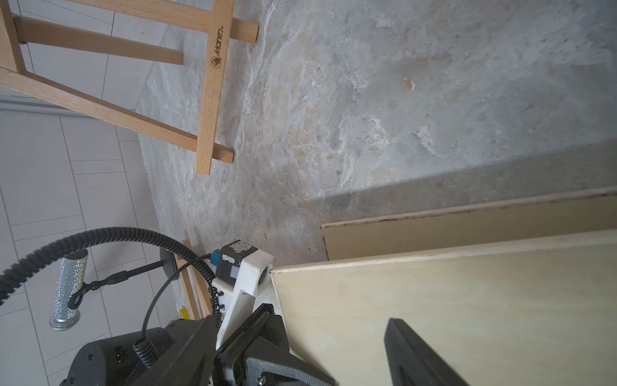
Question: For this image, determine the depth of point <236, 29>. (Unit: m) Leave out the unit.
Answer: 0.255

Question: What's the depth to point <142, 216>? (Unit: m) Leave out the unit.
Answer: 0.752

Question: Out of point <435, 40> and point <444, 320>, which one is the farther away?
Answer: point <435, 40>

Question: Which is farther away in this picture, point <501, 178> or point <337, 183>?
Answer: point <337, 183>

Question: Estimate depth: point <475, 306>. (Unit: m) Leave out the unit.
Answer: 0.114

Question: How far off is point <236, 29> from point <142, 216>? (Unit: m) Leave out the unit.
Answer: 0.727

